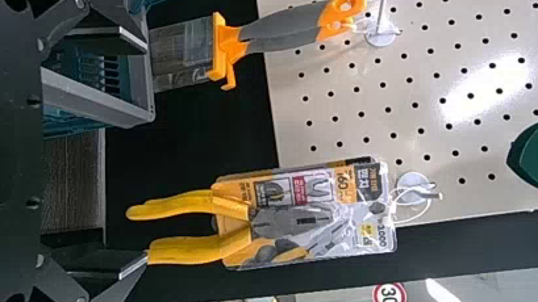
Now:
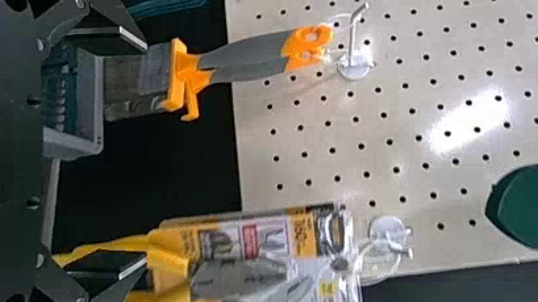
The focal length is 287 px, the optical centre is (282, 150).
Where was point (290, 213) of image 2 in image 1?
[332, 166]
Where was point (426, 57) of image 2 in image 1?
[452, 22]
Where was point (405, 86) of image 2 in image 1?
[431, 51]
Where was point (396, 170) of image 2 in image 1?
[421, 130]
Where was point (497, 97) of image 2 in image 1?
[521, 59]
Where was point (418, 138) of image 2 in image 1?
[442, 101]
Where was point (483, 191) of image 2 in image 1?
[503, 148]
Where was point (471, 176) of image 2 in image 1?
[492, 135]
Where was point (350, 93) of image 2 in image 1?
[377, 60]
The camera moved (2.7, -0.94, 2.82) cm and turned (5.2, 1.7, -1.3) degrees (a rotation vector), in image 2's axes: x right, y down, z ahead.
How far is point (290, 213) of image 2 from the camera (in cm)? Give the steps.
Match in image 1: (332, 166)
Lens distortion: small
Corrected for the turn = (332, 166) rotated by (-5.2, -1.7, 1.3) degrees = (323, 193)
Parallax in x = 323 - 290 = 33 px
Pixels from centre = 323 - 282 = 41 px
Depth = (focal length × move right - pixels from centre × move ahead) / parallax = (287 × 2.7 - 41 × 2.82) / 33 = (774.9 - 115.62) / 33 = 659.28 / 33 = 20.0 cm
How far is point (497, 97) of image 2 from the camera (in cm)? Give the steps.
Match in image 1: (521, 59)
Lens distortion: small
Corrected for the turn = (521, 59) rotated by (-5.2, -1.7, 1.3) degrees = (503, 94)
Parallax in x = 503 - 497 = 6 px, too small to triangulate
Depth ≈ 28.9 cm
